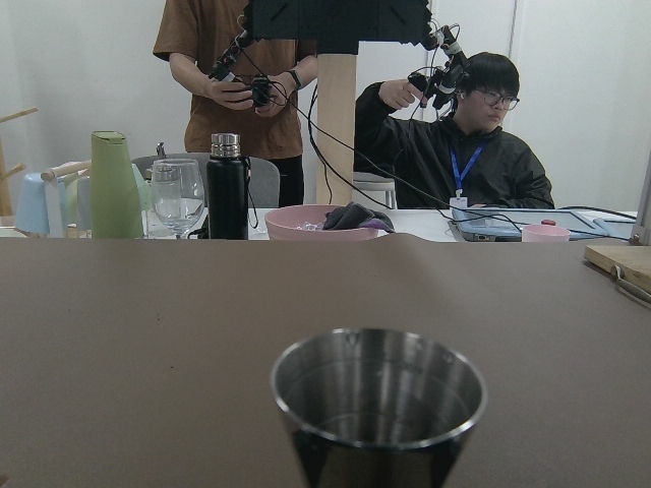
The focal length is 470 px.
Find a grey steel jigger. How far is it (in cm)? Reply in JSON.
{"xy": [380, 406], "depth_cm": 20.5}
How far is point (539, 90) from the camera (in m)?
2.533
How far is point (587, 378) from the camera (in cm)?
32.0
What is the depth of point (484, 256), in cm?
57.6
